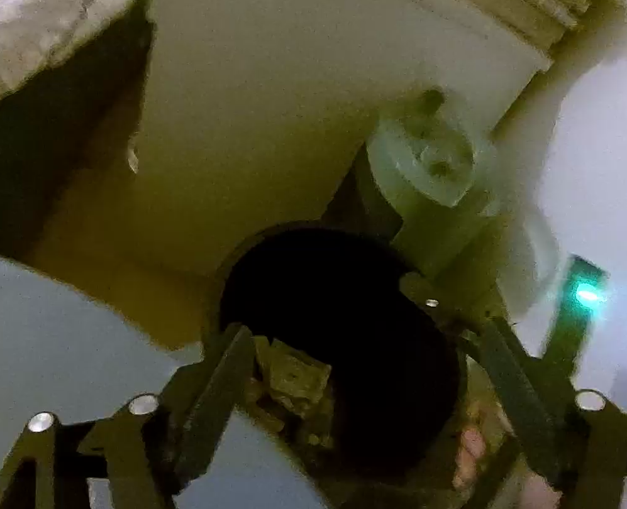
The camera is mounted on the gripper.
> distance from camera to the black round trash bin at (275, 261)? Round it.
Roughly 43 centimeters
> So how far away from us is the handle at (544, 261) in this picture? Round it.
Roughly 50 centimeters
> Is the white cabinet at (275, 59) more distant from the camera than 30 centimeters? True or false?
True
> Where along the depth axis is the green light at (579, 304), counting from the camera? Round it.
Roughly 21 centimeters
> Could you estimate how far the spot at pixel (554, 212) is from the camera? Round it.
Roughly 49 centimeters
> Depth to the spot at pixel (571, 411), please. Round it.
Roughly 7 centimeters
